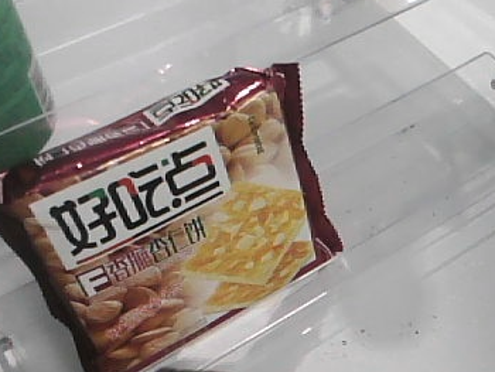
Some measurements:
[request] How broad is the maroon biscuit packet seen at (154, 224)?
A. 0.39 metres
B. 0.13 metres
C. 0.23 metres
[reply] B
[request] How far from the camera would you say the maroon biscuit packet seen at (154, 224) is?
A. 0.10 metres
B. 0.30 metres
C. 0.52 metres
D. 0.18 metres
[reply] B
